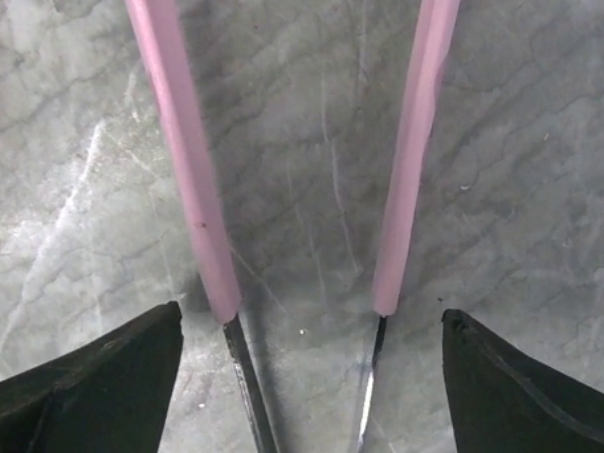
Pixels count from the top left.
**I want to know how far pixel (21, 313) is from pixel (437, 154).
[1] 4 centimetres
[2] 7 centimetres
[3] 12 centimetres
[4] 2 centimetres**
3

**Between pixel (447, 447) and pixel (594, 78), how far is it?
[1] 19 centimetres
[2] 11 centimetres**
2

**Pixel (333, 196) is how far from pixel (53, 262)?
[1] 16 centimetres
[2] 8 centimetres**
2

